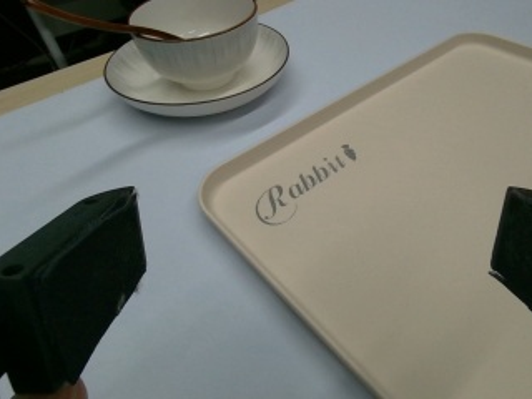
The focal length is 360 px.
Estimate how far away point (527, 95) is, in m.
0.336
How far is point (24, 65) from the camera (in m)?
1.625
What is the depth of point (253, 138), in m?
0.311
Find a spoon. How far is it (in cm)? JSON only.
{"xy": [122, 29], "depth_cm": 28.4}
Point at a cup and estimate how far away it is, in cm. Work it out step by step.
Pixel: (198, 62)
Edges: (135, 44), (255, 44)
Size in pixels = 255 - 135 = 120 px
Physical size ~ 10.1 cm
Distance from the camera = focal length * physical size / size in pixels = 360 * 10.1 / 120 = 30.3 cm
